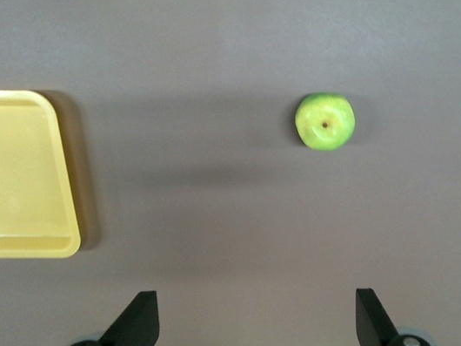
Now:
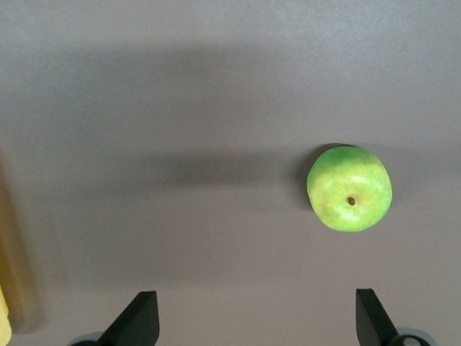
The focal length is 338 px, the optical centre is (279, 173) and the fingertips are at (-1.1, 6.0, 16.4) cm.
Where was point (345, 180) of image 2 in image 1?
[319, 108]
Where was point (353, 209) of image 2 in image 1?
[326, 131]
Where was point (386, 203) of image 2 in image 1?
[350, 126]
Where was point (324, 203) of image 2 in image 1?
[306, 126]
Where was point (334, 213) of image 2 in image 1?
[313, 133]
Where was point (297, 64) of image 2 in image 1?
[286, 35]
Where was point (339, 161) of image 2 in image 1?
[316, 98]
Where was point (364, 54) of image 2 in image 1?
[334, 26]
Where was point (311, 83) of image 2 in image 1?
[296, 48]
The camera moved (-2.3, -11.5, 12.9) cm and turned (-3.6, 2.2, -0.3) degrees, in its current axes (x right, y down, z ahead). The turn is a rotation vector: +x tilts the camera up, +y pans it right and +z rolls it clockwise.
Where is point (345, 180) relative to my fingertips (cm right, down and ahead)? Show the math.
In image 1: (319, 108)
Lens distortion: small
With the camera's turn undone = (319, 108) rotated by (3.6, -2.2, 0.3) degrees = (307, 86)
Parallax in y = 86 - 180 = -94 px
Pixels from centre = 86 - 173 = -87 px
Depth = (focal length × move down - pixels from centre × move ahead) / parallax = (338 × (-11.5) - (-87) × 12.9) / (-94) = (-3887 - (-1122.3)) / (-94) = -2764.7 / (-94) = 29.4 cm
Right of the camera = (x - centre x) × depth / focal length = (345 - 279) × 29.4 / 338 = 5.7 cm
Down from the camera = (y - centre y) × depth / focal length = (180 - 173) × 29.4 / 338 = 0.6 cm
Offset = (right, down, depth) - fingertips = (5.7, 0.6, 29.4) - (-1.1, 6.0, 16.4) = (6.8, -5.4, 13.0) cm
If I closed now, would that point be between the fingertips? no
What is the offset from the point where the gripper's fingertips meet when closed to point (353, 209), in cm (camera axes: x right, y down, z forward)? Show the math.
In image 1: (326, 131)
Lens distortion: small
With the camera's turn undone = (326, 131) rotated by (3.6, -2.2, 0.3) degrees = (314, 110)
Parallax in y = 110 - 209 = -99 px
Pixels from centre = 110 - 173 = -63 px
Depth = (focal length × move down - pixels from centre × move ahead) / parallax = (338 × (-11.5) - (-63) × 12.9) / (-99) = (-3887 - (-812.7)) / (-99) = -3074.3 / (-99) = 31.1 cm
Right of the camera = (x - centre x) × depth / focal length = (353 - 279) × 31.1 / 338 = 6.8 cm
Down from the camera = (y - centre y) × depth / focal length = (209 - 173) × 31.1 / 338 = 3.3 cm
Offset = (right, down, depth) - fingertips = (6.8, 3.3, 31.1) - (-1.1, 6.0, 16.4) = (7.9, -2.7, 14.7) cm
If I closed now, would that point be between the fingertips? no
